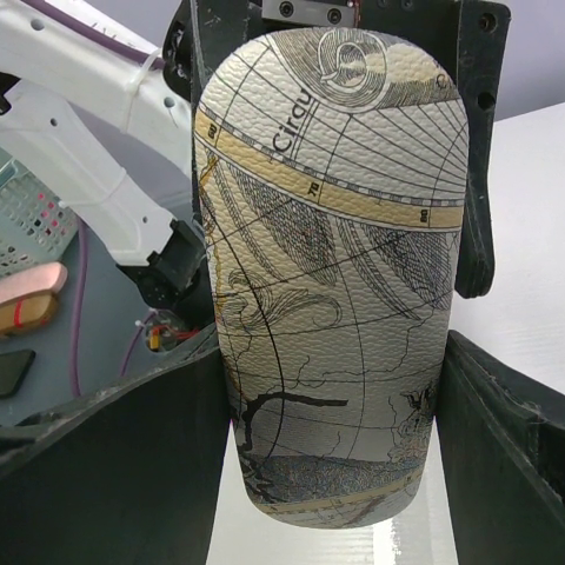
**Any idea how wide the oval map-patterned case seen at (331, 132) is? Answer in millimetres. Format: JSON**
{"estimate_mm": 55}

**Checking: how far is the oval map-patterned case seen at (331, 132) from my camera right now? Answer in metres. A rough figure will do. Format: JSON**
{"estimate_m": 0.09}

